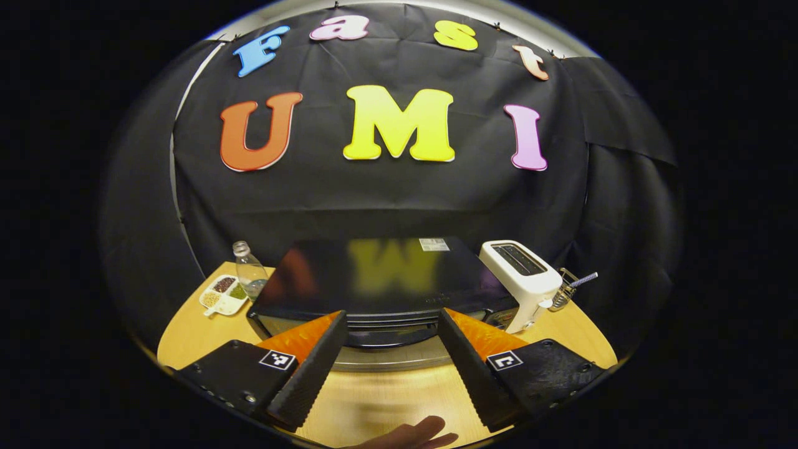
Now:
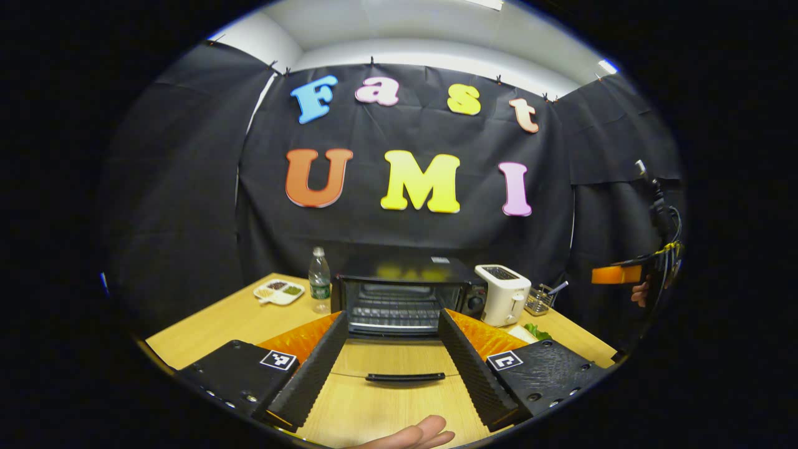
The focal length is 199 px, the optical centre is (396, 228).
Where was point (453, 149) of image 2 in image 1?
[443, 83]
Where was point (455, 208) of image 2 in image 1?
[448, 156]
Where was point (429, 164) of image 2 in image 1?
[411, 101]
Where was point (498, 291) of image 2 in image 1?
[523, 296]
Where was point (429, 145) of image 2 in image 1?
[410, 79]
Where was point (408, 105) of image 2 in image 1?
[380, 38]
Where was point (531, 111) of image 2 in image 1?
[538, 60]
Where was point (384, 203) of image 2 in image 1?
[348, 153]
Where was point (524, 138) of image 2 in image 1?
[533, 84]
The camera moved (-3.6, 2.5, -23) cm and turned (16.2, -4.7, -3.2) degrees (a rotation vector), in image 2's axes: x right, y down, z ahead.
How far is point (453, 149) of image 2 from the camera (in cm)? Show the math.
In image 1: (443, 83)
Lens distortion: too large to triangulate
Depth: about 83.2 cm
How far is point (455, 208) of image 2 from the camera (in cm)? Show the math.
In image 1: (448, 156)
Lens distortion: too large to triangulate
Depth: about 83.6 cm
